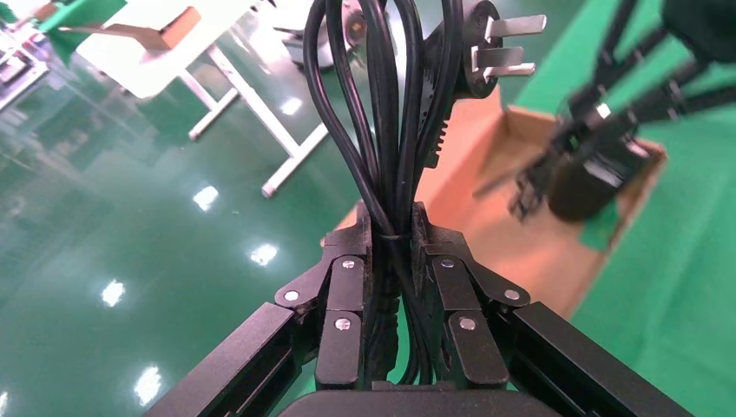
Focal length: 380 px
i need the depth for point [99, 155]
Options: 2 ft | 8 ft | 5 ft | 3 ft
8 ft
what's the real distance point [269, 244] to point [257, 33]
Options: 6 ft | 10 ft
6 ft
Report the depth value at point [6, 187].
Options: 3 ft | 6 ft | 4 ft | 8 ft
8 ft
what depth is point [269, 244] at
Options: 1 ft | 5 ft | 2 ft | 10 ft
5 ft
